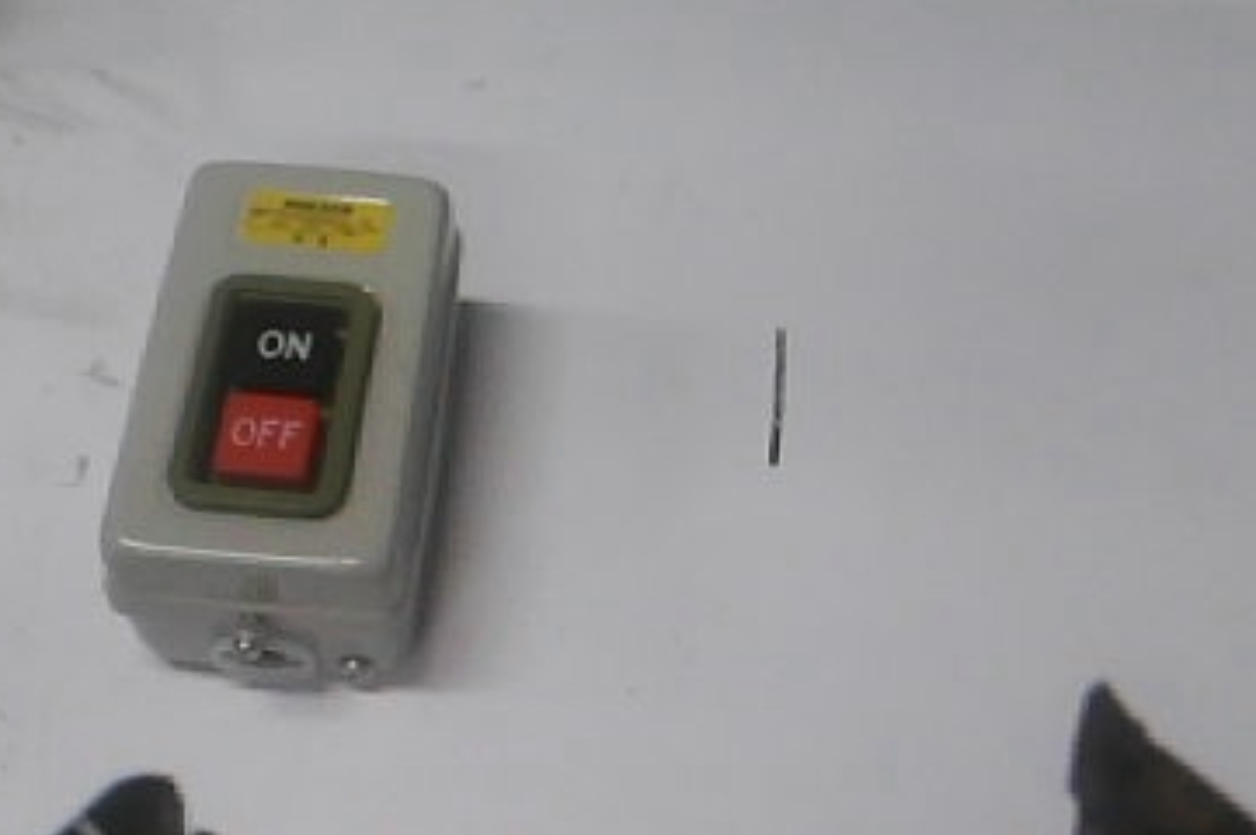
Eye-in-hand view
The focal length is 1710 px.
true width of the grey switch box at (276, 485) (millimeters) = 60
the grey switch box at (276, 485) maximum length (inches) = 4.2
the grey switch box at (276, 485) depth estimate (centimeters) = 31.6
